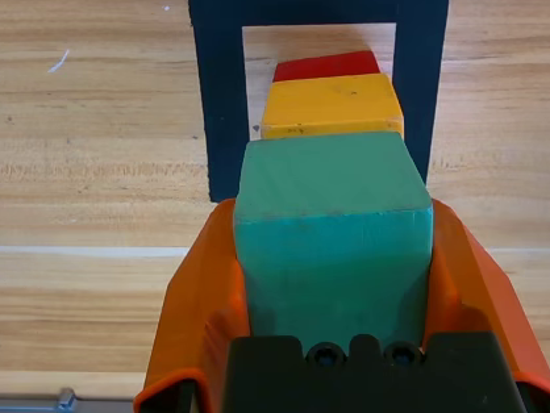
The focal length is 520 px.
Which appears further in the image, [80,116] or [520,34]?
[80,116]

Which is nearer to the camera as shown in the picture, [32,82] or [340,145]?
[340,145]

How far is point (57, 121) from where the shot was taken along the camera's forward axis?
235mm

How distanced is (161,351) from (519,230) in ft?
0.687

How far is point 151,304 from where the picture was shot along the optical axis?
11.33 inches

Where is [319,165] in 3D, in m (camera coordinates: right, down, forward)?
(0.011, -0.010, 0.123)

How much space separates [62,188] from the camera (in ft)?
0.831

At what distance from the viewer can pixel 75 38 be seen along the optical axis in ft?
0.706

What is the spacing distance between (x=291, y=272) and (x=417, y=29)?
136 millimetres

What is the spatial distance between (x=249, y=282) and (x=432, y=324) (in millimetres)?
41

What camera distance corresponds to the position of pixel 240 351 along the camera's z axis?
0.264 ft

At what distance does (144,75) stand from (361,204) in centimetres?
14.6

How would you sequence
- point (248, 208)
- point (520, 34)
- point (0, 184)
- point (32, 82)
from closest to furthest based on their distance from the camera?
point (248, 208), point (520, 34), point (32, 82), point (0, 184)

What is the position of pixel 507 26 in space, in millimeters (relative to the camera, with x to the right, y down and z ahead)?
(93, -72, 201)

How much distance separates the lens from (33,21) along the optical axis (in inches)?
8.37

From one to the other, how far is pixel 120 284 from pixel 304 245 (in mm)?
196

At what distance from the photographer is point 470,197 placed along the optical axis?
0.792 feet

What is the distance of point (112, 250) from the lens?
0.270m

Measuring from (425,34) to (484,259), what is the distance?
12.6 cm

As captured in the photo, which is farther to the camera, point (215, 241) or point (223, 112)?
point (223, 112)

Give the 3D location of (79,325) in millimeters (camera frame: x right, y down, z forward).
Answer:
(-110, 67, 299)

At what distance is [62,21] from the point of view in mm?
212

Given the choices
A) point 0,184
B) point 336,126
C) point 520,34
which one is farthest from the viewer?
point 0,184
